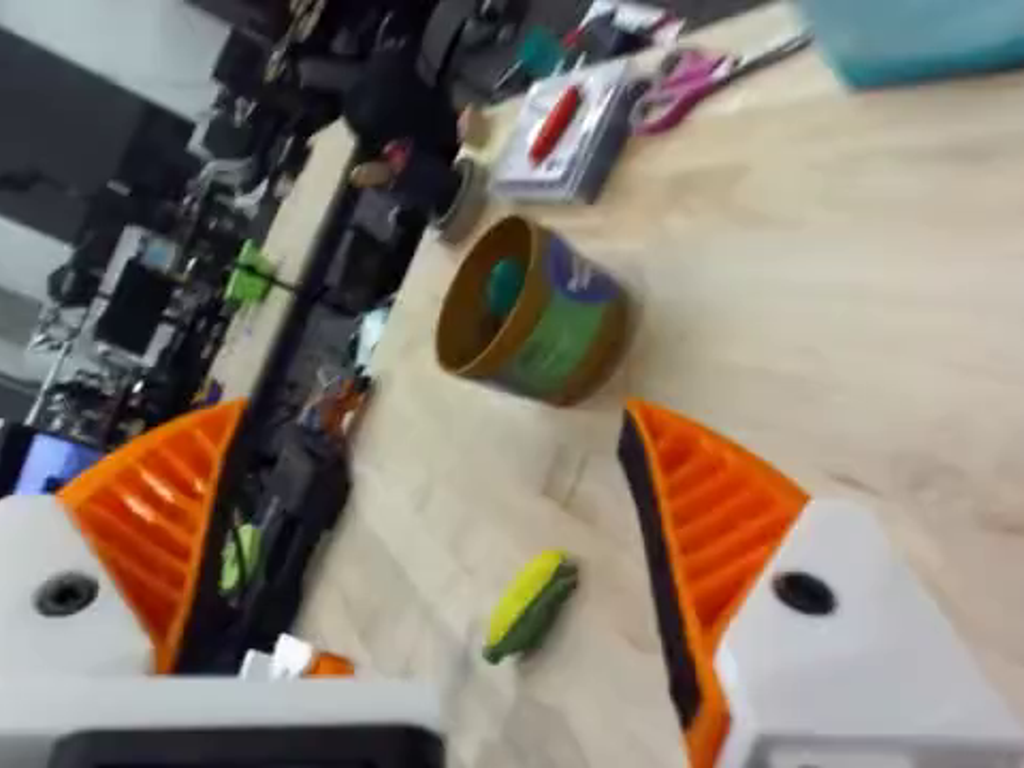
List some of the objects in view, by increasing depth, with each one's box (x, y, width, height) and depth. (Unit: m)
1. yellow and green toy corn: [482, 550, 96, 113]; 0.537 m
2. pink scissors: [638, 32, 173, 102]; 0.660 m
3. teal object: [486, 258, 39, 62]; 0.662 m
4. red marker: [529, 85, 53, 79]; 0.766 m
5. teal object: [516, 28, 49, 51]; 1.621 m

